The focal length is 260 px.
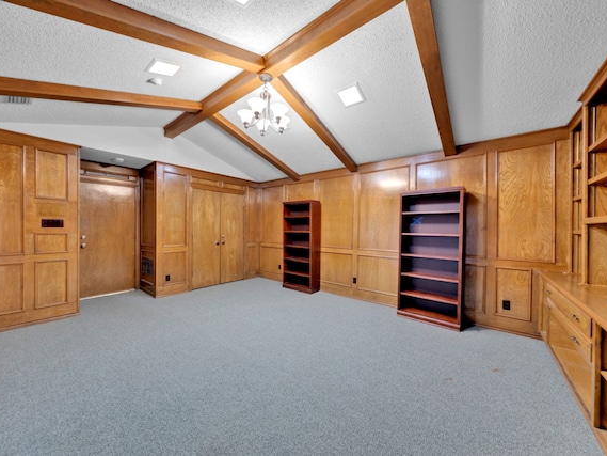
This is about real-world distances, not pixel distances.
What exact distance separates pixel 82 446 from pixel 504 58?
4.04 m

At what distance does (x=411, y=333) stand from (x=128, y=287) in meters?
4.96

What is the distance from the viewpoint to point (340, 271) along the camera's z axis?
16.0 feet

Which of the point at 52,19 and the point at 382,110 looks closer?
the point at 52,19

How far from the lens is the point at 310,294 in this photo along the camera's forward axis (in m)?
4.89

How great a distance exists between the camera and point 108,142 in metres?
3.81

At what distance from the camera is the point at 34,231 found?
3.22 metres

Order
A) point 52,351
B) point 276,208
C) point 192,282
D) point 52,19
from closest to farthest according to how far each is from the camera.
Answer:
point 52,19 → point 52,351 → point 192,282 → point 276,208

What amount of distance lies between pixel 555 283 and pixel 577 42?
1904 millimetres

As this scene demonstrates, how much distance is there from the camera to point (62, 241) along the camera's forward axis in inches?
136

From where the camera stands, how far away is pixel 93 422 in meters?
1.61

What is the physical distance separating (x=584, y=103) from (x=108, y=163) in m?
6.36

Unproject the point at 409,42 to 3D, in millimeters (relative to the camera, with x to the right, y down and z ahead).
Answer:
(904, -1602, 2273)

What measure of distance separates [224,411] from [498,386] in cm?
212

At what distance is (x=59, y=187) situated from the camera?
340 cm

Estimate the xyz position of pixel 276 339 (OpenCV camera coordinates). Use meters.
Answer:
(-0.31, 1.24, 2.89)

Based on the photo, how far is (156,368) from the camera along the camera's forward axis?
2.23 meters

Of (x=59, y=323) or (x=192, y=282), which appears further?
(x=192, y=282)

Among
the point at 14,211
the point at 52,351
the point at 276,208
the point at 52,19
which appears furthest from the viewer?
the point at 276,208

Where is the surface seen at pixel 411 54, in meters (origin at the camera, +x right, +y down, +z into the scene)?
(0.97, -1.57, 2.40)

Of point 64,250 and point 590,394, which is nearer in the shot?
point 590,394

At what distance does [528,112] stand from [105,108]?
486cm

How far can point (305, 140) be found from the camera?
4.19 metres
